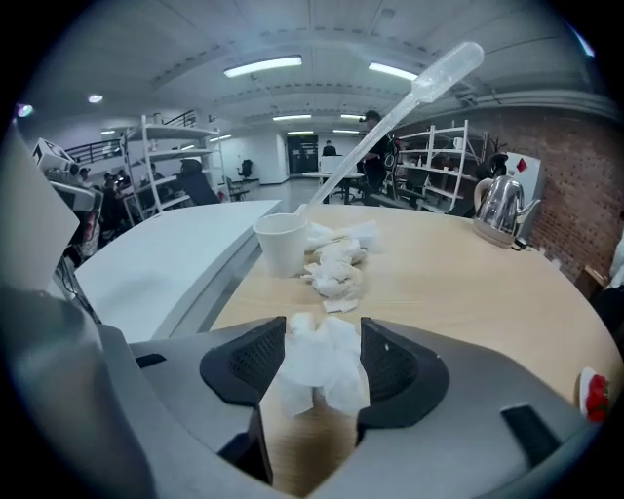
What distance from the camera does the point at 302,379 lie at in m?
0.094

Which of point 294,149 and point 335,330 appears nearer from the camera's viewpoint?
point 335,330

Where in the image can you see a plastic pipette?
(390, 116)

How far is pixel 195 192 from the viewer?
3.577 ft

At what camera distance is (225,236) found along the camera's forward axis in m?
0.312

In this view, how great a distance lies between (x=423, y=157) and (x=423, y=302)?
13.719ft

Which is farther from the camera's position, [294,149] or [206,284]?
[294,149]

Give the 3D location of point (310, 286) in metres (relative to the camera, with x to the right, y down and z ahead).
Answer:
(-0.011, 0.049, 0.187)

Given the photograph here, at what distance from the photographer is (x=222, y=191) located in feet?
10.954

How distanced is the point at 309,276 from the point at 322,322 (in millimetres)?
62

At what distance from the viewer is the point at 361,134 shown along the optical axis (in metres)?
4.901

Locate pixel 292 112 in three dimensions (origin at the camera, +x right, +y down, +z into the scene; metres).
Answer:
(-0.908, -4.665, 3.952)

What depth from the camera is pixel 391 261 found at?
0.227 m

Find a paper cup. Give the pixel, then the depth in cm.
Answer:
(282, 245), 17.2 cm

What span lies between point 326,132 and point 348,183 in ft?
14.782

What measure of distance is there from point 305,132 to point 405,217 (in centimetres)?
652.2

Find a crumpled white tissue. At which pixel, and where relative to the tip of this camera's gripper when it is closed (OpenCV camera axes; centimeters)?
[318,365], offset (0.6, 4.4, -0.4)

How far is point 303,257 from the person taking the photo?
0.209 meters

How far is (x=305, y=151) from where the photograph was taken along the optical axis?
17.868ft

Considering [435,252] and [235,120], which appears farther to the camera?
[235,120]
